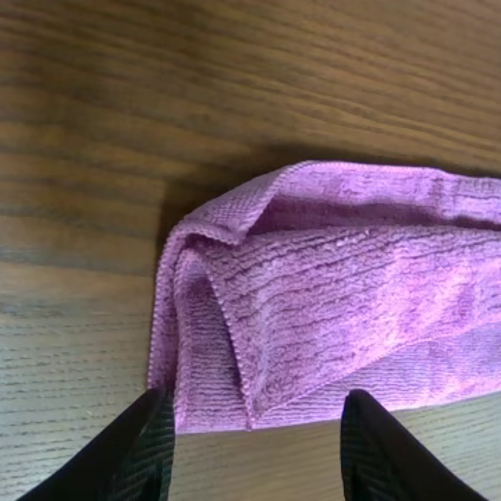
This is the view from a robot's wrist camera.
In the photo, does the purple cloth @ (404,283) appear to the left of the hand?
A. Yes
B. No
B

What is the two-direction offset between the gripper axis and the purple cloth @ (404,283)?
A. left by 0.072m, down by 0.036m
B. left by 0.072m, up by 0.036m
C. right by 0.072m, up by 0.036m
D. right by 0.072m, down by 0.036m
D

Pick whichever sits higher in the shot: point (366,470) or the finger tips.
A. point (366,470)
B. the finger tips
B

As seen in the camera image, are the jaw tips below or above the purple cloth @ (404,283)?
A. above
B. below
B

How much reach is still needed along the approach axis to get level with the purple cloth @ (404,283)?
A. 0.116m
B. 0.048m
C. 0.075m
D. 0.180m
A

